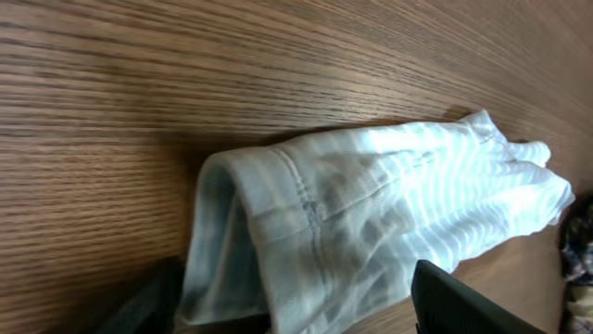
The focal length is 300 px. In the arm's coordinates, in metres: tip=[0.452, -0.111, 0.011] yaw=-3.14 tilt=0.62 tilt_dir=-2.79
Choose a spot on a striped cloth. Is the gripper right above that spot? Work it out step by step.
Striped cloth: at (332, 205)
Where the gripper would land: (294, 274)
Offset right in the image ≈ 0.021 m
Offset up in the image ≈ 0.017 m
Image right, in the arm's axes = (cos(yaw), sin(yaw)) = (cos(-3.14), sin(-3.14)) = (-1.000, -0.002)
Image up, in the arm's axes = (-sin(yaw), cos(yaw)) = (0.002, -1.000)
Move = offset right × image right + offset up × image up = 0.021 × (-1.000, -0.002) + 0.017 × (0.002, -1.000) = (-0.021, -0.017) m
Goal = tip + move = (0.452, -0.111) + (-0.021, -0.017) = (0.431, -0.128) m
Distance to move = √((-0.021)² + (-0.017)²) = 0.027 m
Lined up (within 0.02 m)? 0.027 ≥ 0.02, so no
